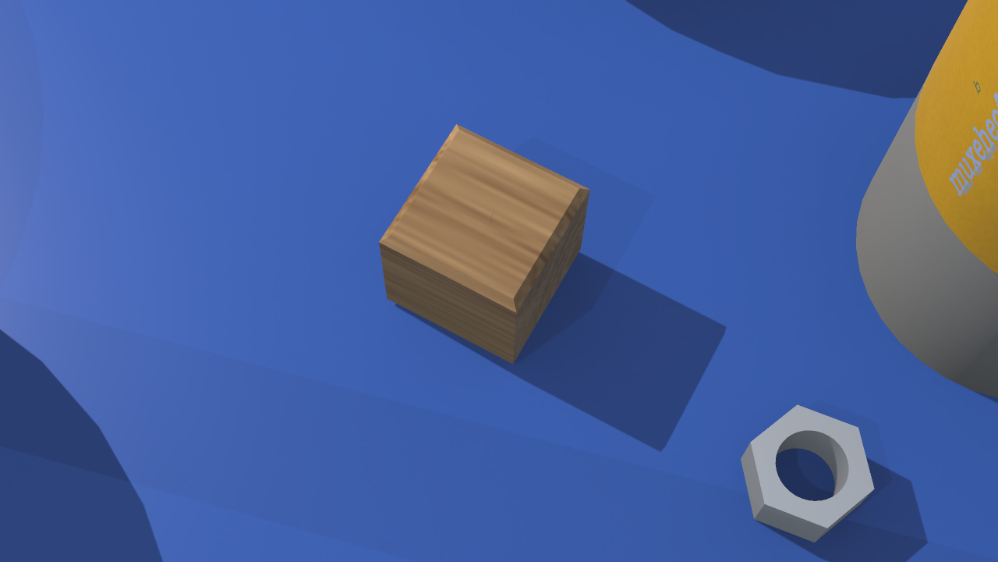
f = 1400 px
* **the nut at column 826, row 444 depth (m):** 0.247
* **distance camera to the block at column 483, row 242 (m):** 0.239
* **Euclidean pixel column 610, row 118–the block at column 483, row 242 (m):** 0.055
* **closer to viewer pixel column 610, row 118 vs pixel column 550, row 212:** pixel column 550, row 212
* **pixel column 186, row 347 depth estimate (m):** 0.259
